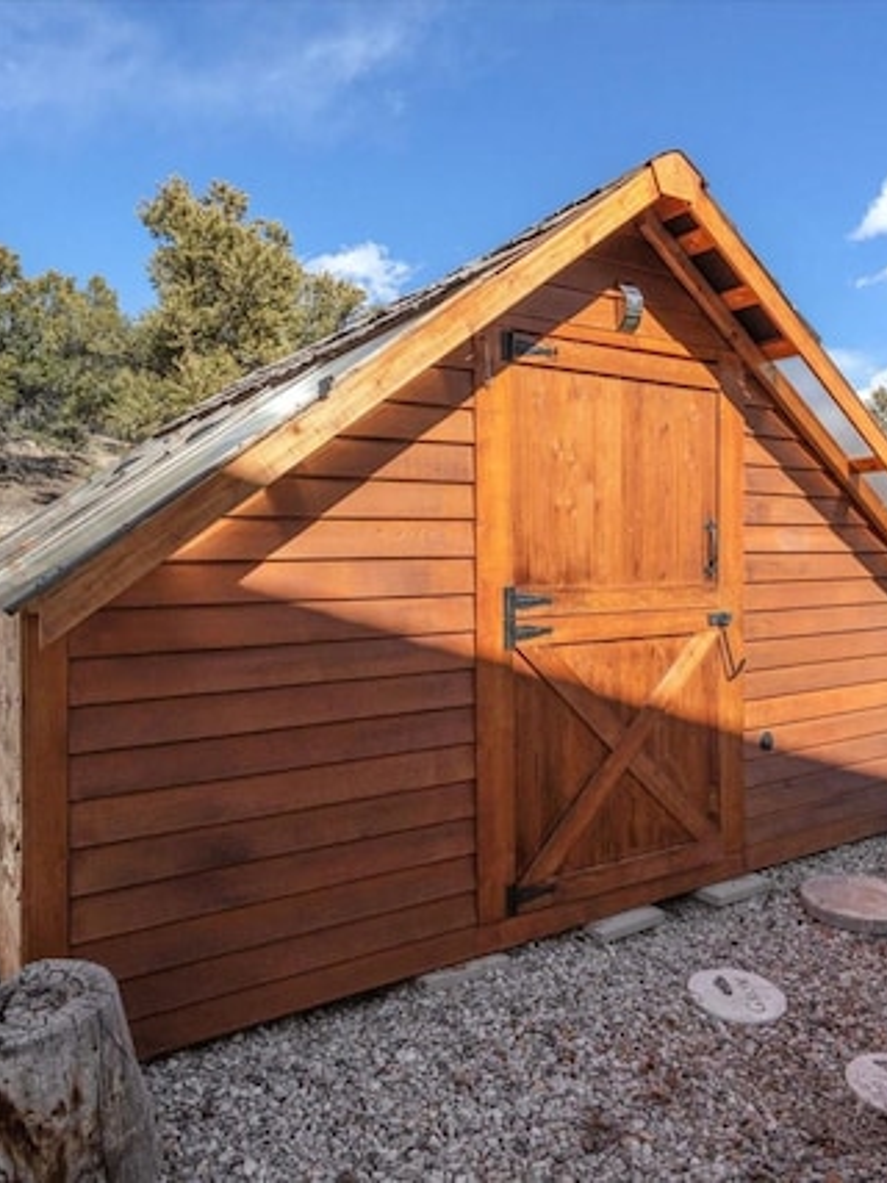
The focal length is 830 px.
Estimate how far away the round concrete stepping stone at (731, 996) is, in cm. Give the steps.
Opposite edges: (687, 988), (788, 1003)
Physical size ≈ 41.1 cm
Size in the image = √((788 − 687)² + (1003 − 988)²) = 102 px
Depth = focal length × physical size / size in the image = 830 × 41.1 / 102 = 334.4 cm
